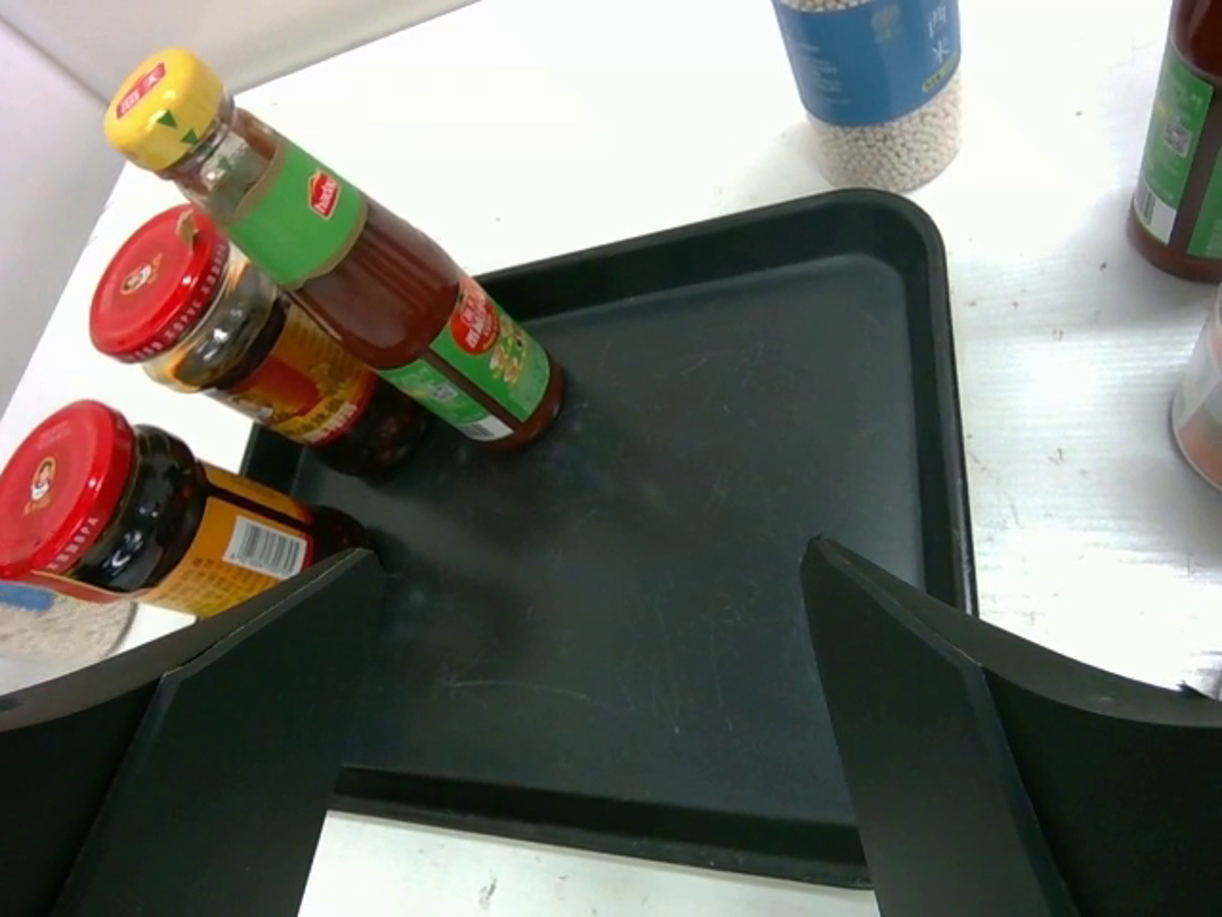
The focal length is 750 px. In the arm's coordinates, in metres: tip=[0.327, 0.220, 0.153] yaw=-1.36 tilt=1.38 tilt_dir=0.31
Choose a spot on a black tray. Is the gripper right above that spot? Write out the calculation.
Black tray: at (592, 679)
Spot straight below the gripper: (776, 684)
Error right in the image ≈ -0.069 m
Error up in the image ≈ 0.009 m
Image right, in the arm's axes = (cos(yaw), sin(yaw)) = (cos(-1.36), sin(-1.36)) = (0.209, -0.978)
Image up, in the arm's axes = (-sin(yaw), cos(yaw)) = (0.978, 0.209)
Move = error right × image right + error up × image up = -0.069 × (0.209, -0.978) + 0.009 × (0.978, 0.209) = (-0.006, 0.069) m
Target = tip + move = (0.327, 0.220) + (-0.006, 0.069) = (0.321, 0.289) m
Length of the move = √((-0.006)² + 0.069²) = 0.069 m
Lined up (within 0.02 m)? 0.069 ≥ 0.02, so no
